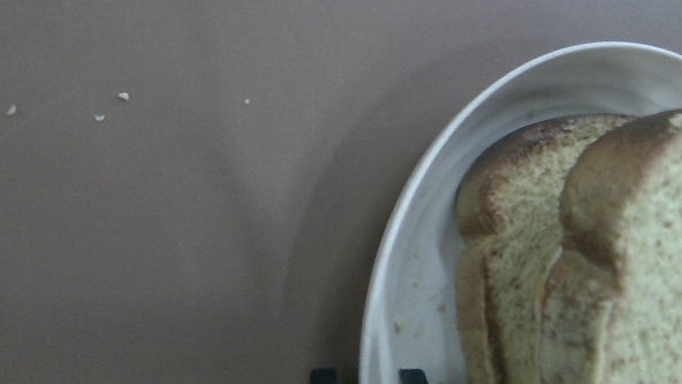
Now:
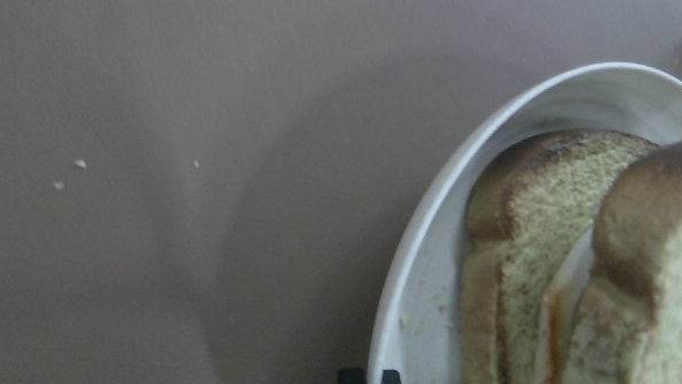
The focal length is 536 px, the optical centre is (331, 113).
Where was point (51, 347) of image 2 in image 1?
[81, 292]
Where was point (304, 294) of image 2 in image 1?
[358, 245]
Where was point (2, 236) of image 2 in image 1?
[28, 169]
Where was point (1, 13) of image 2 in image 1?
out of view
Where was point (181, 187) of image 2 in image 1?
[222, 122]
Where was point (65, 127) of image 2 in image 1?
[95, 52]
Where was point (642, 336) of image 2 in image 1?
moved
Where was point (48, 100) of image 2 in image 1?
[77, 23]
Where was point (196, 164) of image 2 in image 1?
[238, 97]
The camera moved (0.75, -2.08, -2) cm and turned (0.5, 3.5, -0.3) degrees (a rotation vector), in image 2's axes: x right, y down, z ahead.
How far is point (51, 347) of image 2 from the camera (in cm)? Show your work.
In image 1: (81, 292)
Lens distortion: small
With the camera's turn undone = (81, 292) rotated by (-0.5, -3.5, 0.3) degrees = (38, 301)
Disparity in y = 301 - 347 = -46 px
Pixels from centre = 301 - 113 = 188 px
Depth = (focal length · move down - pixels from centre · move ahead) / disparity = (536 · (-2.08) - 188 · (-2)) / (-46) = (-1114.88 - (-376)) / (-46) = -738.88 / (-46) = 16.1 cm
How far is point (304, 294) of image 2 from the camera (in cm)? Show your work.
In image 1: (358, 245)
Lens distortion: small
With the camera's turn undone = (358, 245) rotated by (-0.5, -3.5, 0.3) degrees = (325, 250)
Disparity in y = 250 - 294 = -44 px
Pixels from centre = 250 - 113 = 137 px
Depth = (focal length · move down - pixels from centre · move ahead) / disparity = (536 · (-2.08) - 137 · (-2)) / (-44) = (-1114.88 - (-274)) / (-44) = -840.88 / (-44) = 19.1 cm
